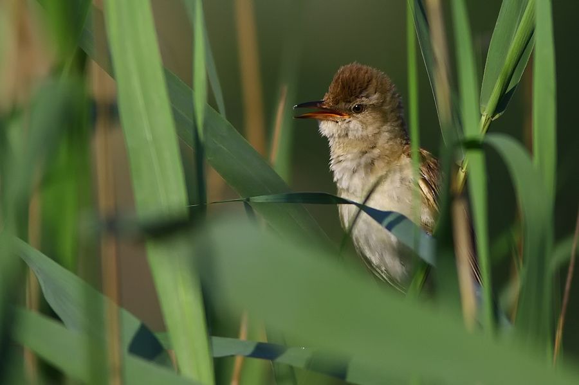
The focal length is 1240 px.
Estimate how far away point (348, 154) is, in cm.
74.7
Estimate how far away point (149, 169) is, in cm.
47.3
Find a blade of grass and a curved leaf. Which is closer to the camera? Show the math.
Blade of grass: at (227, 154), depth ≈ 51.1 cm
Curved leaf: at (86, 304), depth ≈ 43.6 cm
Compare the depths: 43.6 < 51.1
Closer to the camera: curved leaf
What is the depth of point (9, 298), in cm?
44.4
